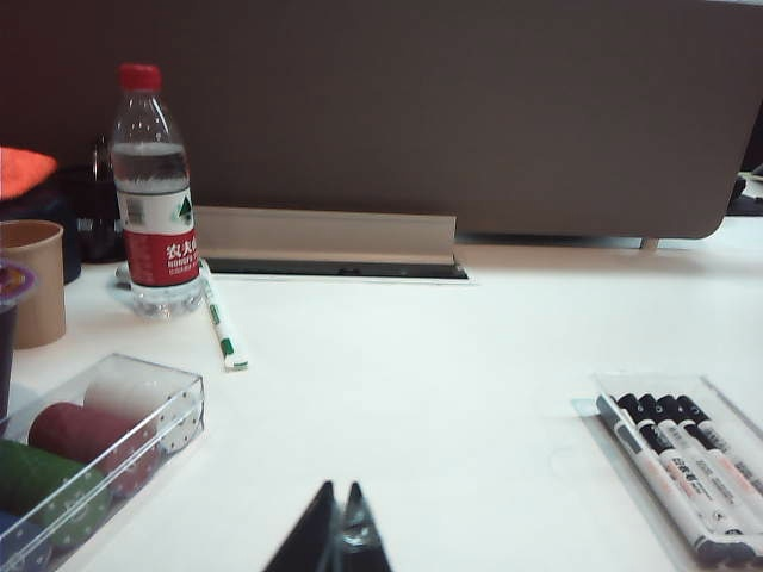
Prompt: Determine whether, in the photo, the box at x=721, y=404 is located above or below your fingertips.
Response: Above.

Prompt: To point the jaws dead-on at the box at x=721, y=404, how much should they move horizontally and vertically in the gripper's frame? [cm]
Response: 26.1 cm to the right, 20.3 cm down.

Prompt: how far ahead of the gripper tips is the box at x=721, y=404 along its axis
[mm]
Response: Around 261 mm.

